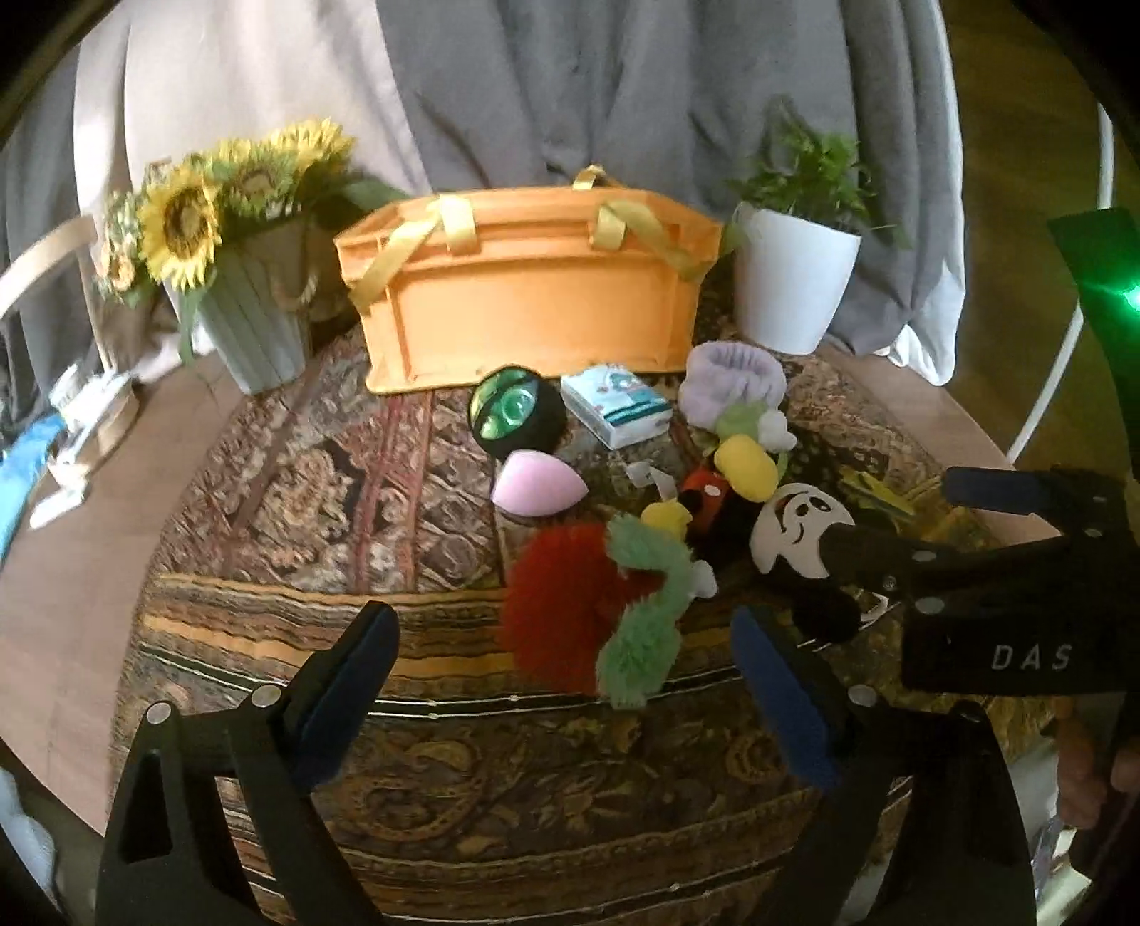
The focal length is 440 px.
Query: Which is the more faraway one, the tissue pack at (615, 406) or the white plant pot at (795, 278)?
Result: the white plant pot
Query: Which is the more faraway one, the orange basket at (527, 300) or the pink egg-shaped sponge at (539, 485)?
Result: the orange basket
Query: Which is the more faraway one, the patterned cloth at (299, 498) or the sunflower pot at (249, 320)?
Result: the sunflower pot
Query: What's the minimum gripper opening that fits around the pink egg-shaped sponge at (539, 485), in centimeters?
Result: 4.6 centimeters
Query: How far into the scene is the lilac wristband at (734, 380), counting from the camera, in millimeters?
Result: 283 millimeters
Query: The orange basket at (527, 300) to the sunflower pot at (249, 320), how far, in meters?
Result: 0.264 meters
